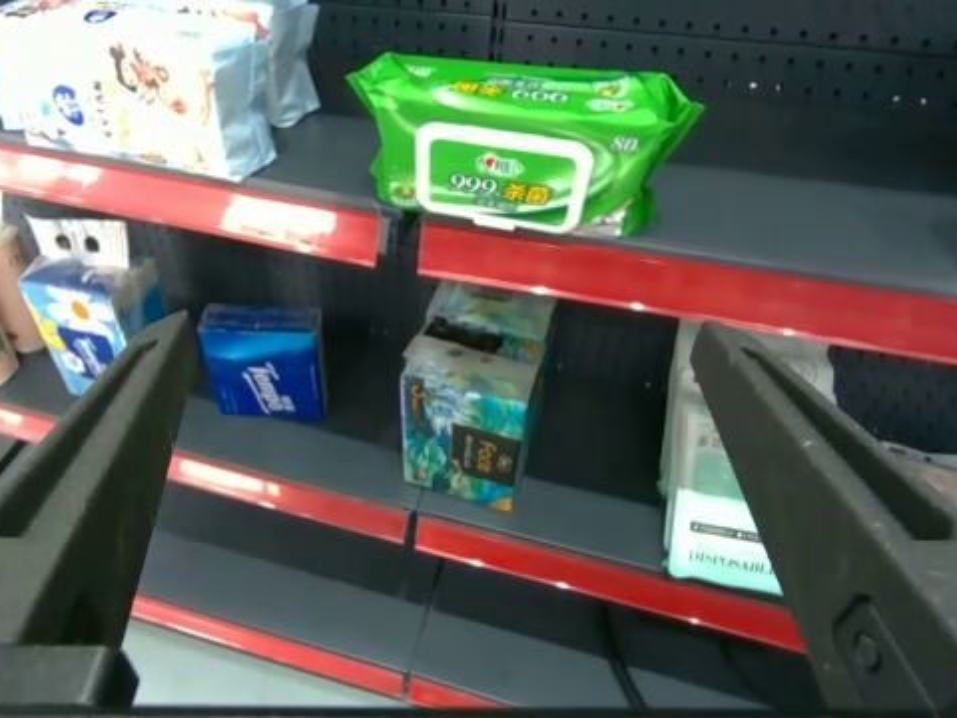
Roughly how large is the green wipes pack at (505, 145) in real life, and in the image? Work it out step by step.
Real size: about 18.3 cm
Edges: (381, 137), (664, 157)
Apparent size = sqrt((664 - 381)^2 + (157 - 137)^2) = 284 px
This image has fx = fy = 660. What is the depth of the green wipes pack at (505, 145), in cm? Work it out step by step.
Depth = focal length * real size / apparent size = 660 * 18.3 / 284 = 42.5 cm
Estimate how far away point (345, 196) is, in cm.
49.7
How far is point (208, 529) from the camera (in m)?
1.150
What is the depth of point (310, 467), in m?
0.809
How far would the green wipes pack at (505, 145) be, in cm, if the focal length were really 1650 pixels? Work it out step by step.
Depth = focal length * real size / apparent size = 1650 * 18.3 / 284 = 106.3 cm
